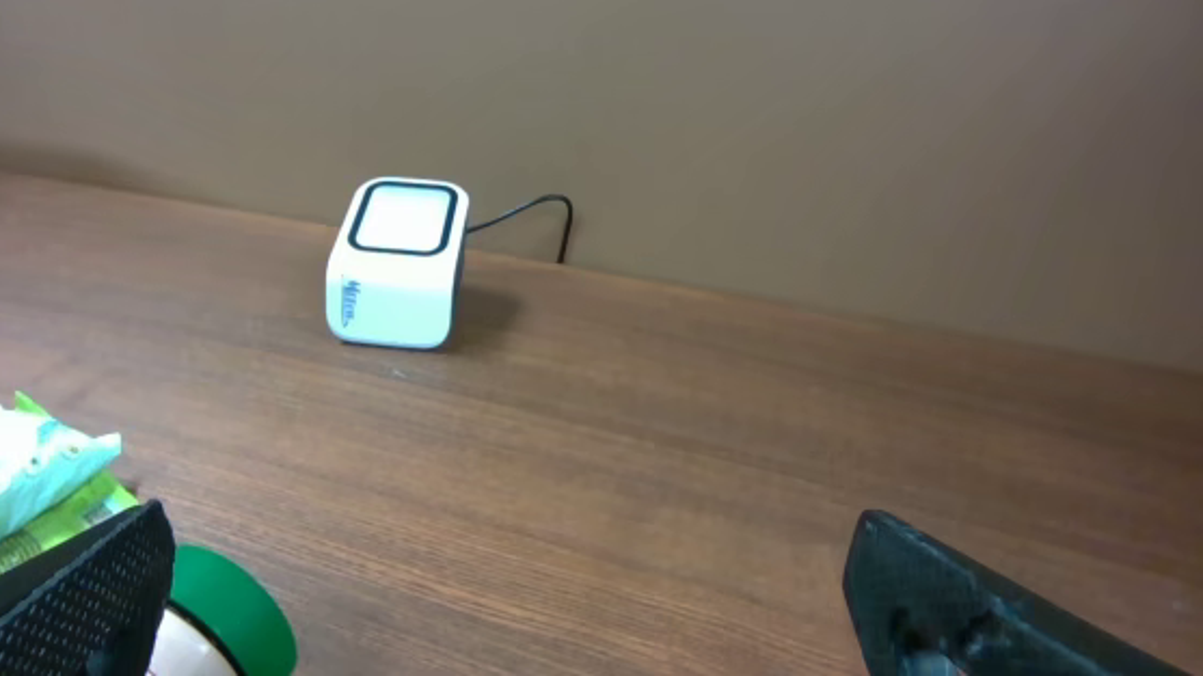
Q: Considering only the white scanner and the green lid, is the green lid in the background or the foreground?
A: The foreground
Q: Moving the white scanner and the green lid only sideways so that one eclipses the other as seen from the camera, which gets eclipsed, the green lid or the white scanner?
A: The white scanner
